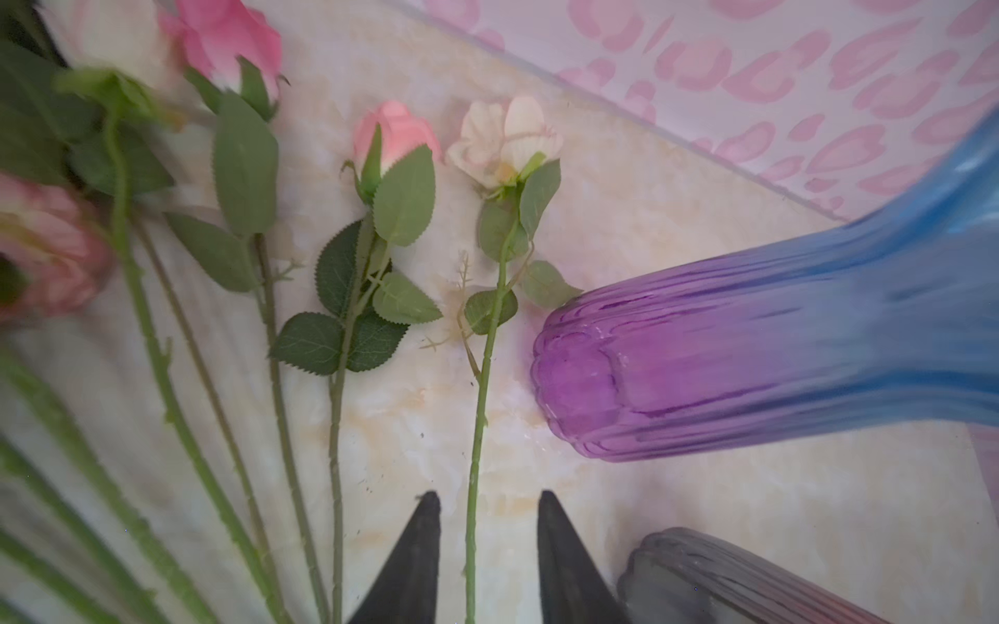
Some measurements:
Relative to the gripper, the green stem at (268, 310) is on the left.
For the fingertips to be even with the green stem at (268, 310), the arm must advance 11.5 centimetres.
